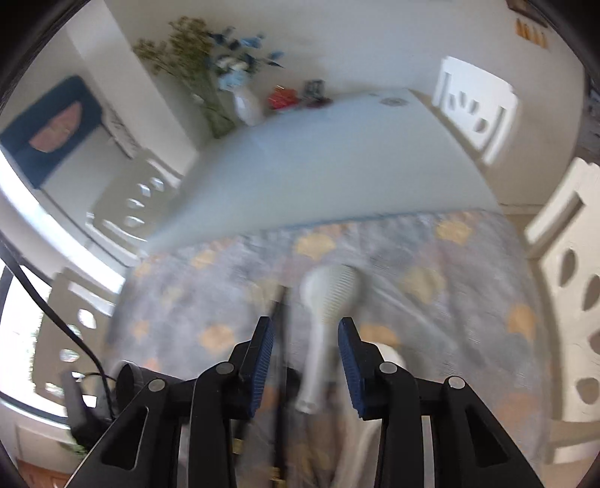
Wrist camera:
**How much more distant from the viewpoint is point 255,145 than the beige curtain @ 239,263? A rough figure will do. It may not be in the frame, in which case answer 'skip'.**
skip

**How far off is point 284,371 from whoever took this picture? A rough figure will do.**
approx. 10 inches

